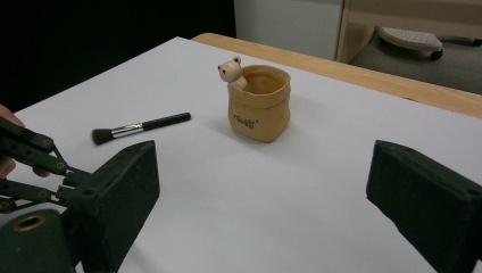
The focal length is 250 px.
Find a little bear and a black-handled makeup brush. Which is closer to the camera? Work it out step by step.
Little bear: at (230, 69), depth ≈ 28.5 cm
Black-handled makeup brush: at (102, 134), depth ≈ 36.2 cm
Depths: 28.5 < 36.2
Closer to the camera: little bear
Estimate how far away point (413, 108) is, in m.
0.348
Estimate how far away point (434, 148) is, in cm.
29.2
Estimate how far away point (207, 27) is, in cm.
151.9
